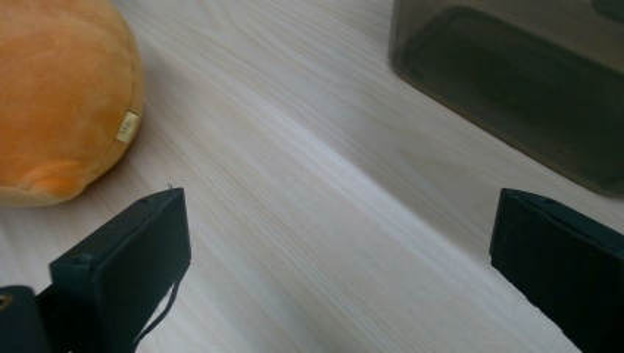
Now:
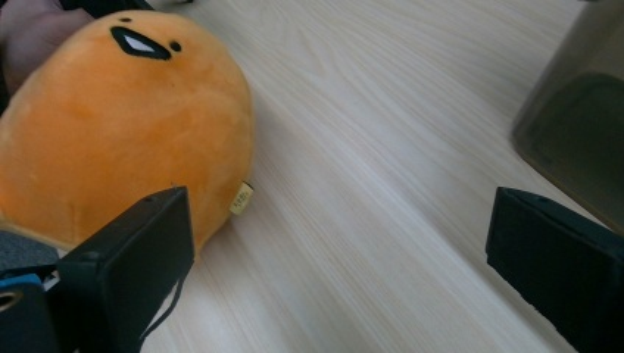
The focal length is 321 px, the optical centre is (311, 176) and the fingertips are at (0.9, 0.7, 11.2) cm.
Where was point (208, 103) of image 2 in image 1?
[73, 29]
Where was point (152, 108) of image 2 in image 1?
[4, 24]
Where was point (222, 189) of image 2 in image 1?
[102, 113]
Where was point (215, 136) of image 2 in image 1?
[86, 60]
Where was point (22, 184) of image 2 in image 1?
out of view
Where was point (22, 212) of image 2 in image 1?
out of view
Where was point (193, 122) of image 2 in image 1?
[56, 44]
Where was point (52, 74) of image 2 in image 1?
out of view
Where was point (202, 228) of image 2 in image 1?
[83, 151]
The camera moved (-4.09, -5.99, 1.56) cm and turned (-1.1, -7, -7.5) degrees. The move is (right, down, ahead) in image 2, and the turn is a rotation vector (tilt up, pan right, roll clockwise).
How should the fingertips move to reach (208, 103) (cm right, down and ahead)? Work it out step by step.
Match in image 1: (73, 29)
Lens distortion: small
Without the rotation = (73, 29) rotated by (1.1, 7, 7.5) degrees = (147, 7)
Disparity in y = 7 - 103 = -96 px
Pixels from centre = 7 - 176 = -169 px
Depth = (focal length * move down - pixels from centre * move ahead) / disparity = (321 * (-5.99) - (-169) * 1.56) / (-96) = (-1922.79 - (-263.64)) / (-96) = -1659.15 / (-96) = 17.3 cm
Right of the camera = (x - centre x) * depth / focal length = (208 - 311) * 17.3 / 321 = -5.6 cm
Down from the camera = (y - centre y) * depth / focal length = (103 - 176) * 17.3 / 321 = -3.9 cm
Offset = (right, down, depth) - fingertips = (-5.6, -3.9, 17.3) - (0.9, 0.7, 11.2) = (-6.5, -4.6, 6.1) cm
Is that point where the fingertips would close? no
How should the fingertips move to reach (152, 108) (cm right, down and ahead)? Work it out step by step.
Match in image 1: (4, 24)
Lens distortion: small
Without the rotation = (4, 24) rotated by (1.1, 7, 7.5) degrees = (89, -2)
Disparity in y = -2 - 108 = -110 px
Pixels from centre = -2 - 176 = -178 px
Depth = (focal length * move down - pixels from centre * move ahead) / disparity = (321 * (-5.99) - (-178) * 1.56) / (-110) = (-1922.79 - (-277.68)) / (-110) = -1645.11 / (-110) = 15.0 cm
Right of the camera = (x - centre x) * depth / focal length = (152 - 311) * 15.0 / 321 = -7.4 cm
Down from the camera = (y - centre y) * depth / focal length = (108 - 176) * 15.0 / 321 = -3.2 cm
Offset = (right, down, depth) - fingertips = (-7.4, -3.2, 15.0) - (0.9, 0.7, 11.2) = (-8.3, -3.9, 3.8) cm
Is that point where the fingertips would close? no
